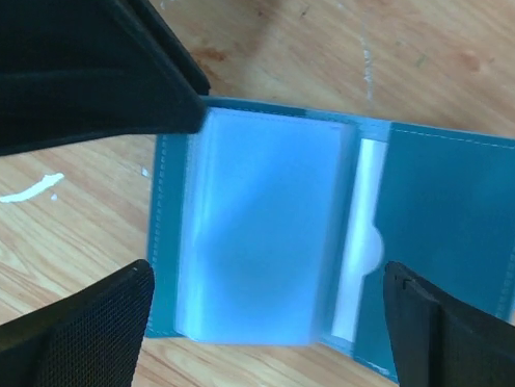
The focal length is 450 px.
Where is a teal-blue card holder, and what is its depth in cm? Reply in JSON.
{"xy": [303, 196], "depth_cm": 17.7}
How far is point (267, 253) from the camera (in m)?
0.181
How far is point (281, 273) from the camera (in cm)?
18.4
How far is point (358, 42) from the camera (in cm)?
18.5
